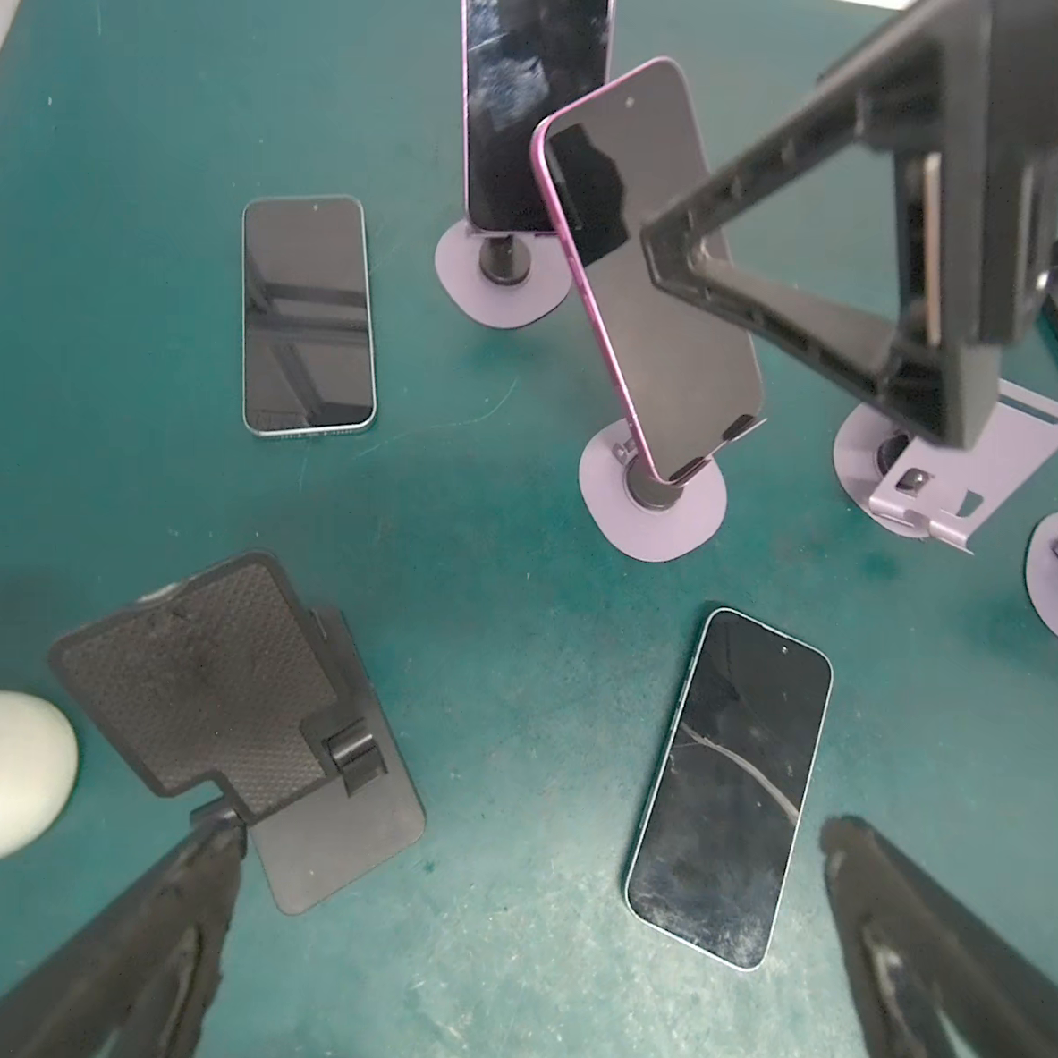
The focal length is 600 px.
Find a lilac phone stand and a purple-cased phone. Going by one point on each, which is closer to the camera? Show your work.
Lilac phone stand: pixel (655, 520), depth ~ 34.2 cm
Purple-cased phone: pixel (619, 154), depth ~ 22.4 cm
Depths: 22.4 < 34.2
Answer: purple-cased phone
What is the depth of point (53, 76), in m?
0.393
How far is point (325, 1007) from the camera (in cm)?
25.9
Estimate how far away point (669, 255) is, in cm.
14.4
